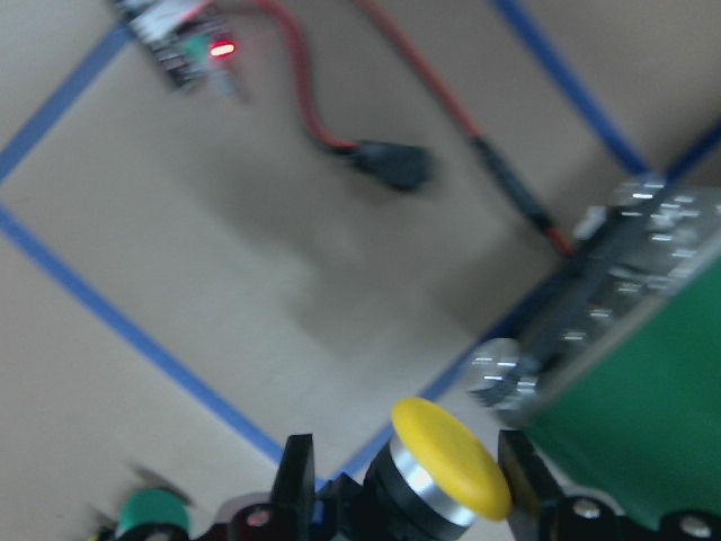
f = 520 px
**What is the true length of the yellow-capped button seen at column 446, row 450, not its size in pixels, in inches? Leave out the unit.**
1.5

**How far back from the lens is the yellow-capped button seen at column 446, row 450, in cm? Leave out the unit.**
13.1

